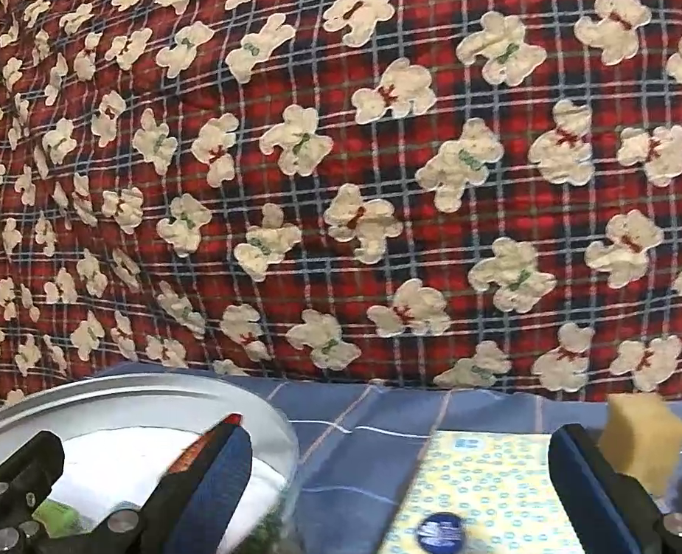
> Point column 319, row 260 is how far from the camera in centimeters? Number only.
45.2
> Let me know the depth of the yellow-white tissue pack @ column 484, row 521. (in centimeters) Number only.
17.5
> Which object lies further away from the lens, point column 644, row 466 or the red teddy-bear quilt @ column 467, row 131?
red teddy-bear quilt @ column 467, row 131
> Compute the depth of the yellow sponge @ column 644, row 439 in camera coordinates. (in centimeters) Number only.
22.4
> in the picture how much farther away point column 422, row 442 is than point column 154, row 549
(in centimeters) Number only.
28.2
> Estimate how far from the lens point column 229, row 241 is. (in centimeters) Number only.
48.1
> Which one is farther, camera-wise: point column 309, row 126 or point column 126, row 68?
point column 126, row 68
> Quick check: how far is the yellow-white tissue pack @ column 484, row 521 from the red teddy-bear quilt @ column 467, row 131 in centimeters? Number only.
31.6
